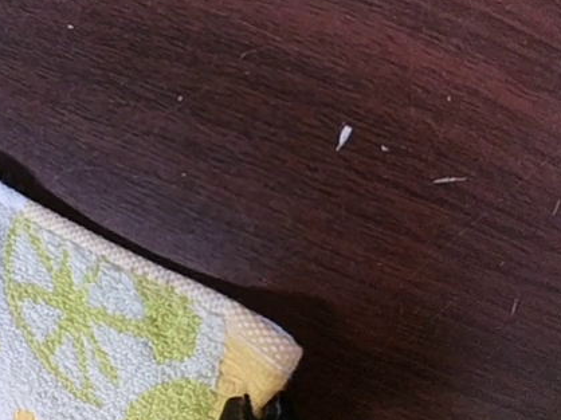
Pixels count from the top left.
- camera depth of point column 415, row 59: 3.5 in
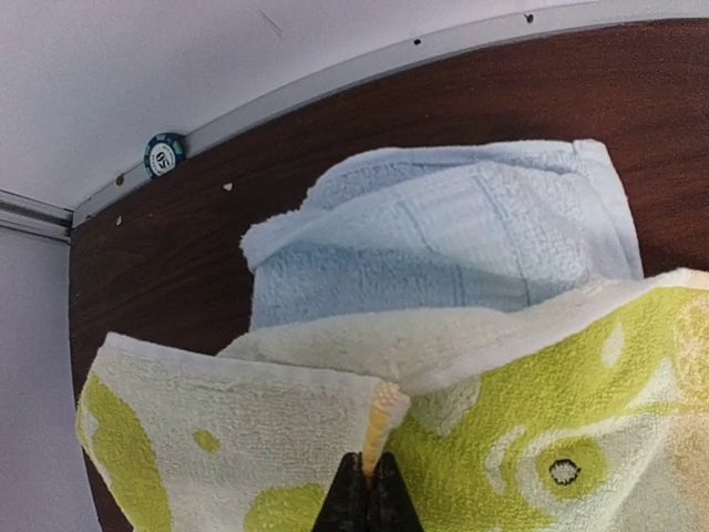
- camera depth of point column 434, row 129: 6.4 in
